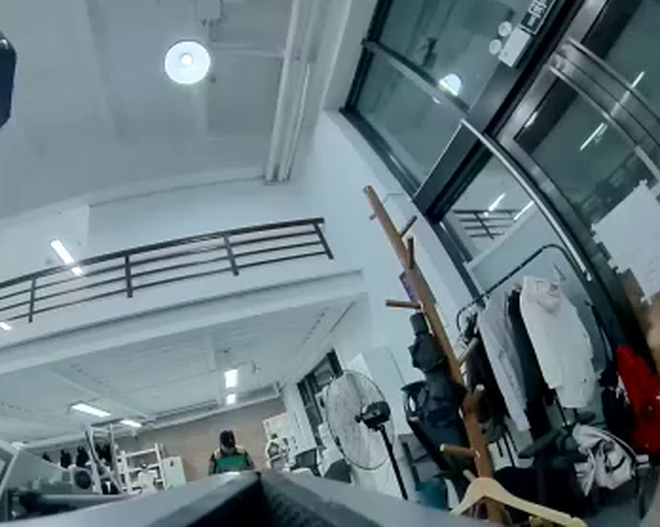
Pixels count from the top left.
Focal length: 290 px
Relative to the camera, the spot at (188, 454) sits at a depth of 13 ft.
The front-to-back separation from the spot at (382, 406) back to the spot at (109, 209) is 4 ft.
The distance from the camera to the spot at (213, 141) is 13 ft.
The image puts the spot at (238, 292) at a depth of 9 ft.
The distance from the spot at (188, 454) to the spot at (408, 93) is 20 ft.
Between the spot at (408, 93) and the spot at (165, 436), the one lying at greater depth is the spot at (165, 436).
